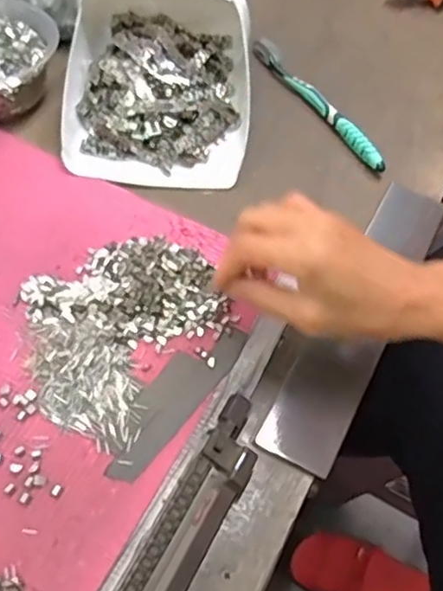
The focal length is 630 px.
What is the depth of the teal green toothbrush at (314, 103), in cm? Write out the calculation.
Opposite edges: (256, 41), (384, 170)
Actual size parallel to the image plane ≈ 16.4 cm
Apparent size = √((384 − 256)² + (170 − 41)²) = 182 px
Depth = focal length × actual size ÷ apparent size = 630 × 16.4 ÷ 182 = 56.8 cm
